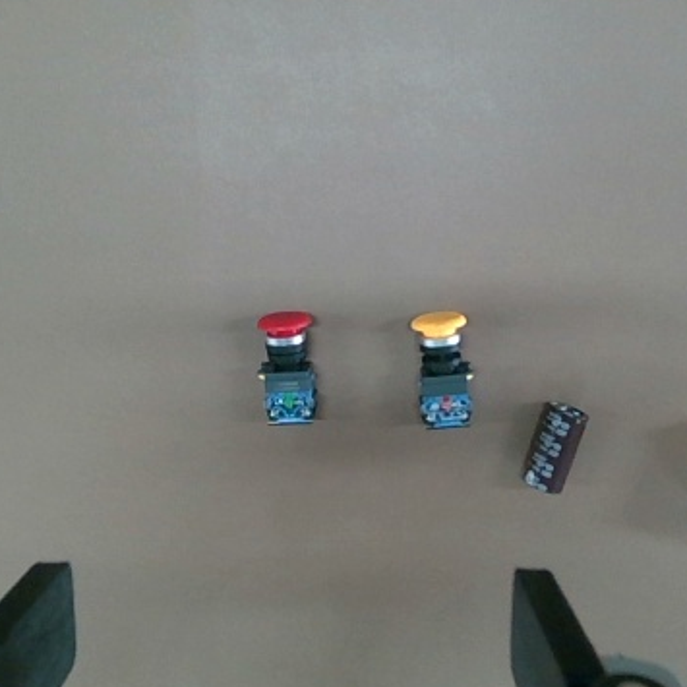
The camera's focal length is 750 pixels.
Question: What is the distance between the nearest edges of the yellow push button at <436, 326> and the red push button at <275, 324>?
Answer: Roughly 71 mm

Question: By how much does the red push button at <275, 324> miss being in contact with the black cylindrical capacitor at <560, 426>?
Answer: Roughly 181 mm

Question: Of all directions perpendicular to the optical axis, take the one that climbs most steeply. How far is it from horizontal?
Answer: Roughly 13°

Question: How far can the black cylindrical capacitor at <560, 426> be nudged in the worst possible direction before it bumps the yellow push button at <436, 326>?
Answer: Roughly 92 mm

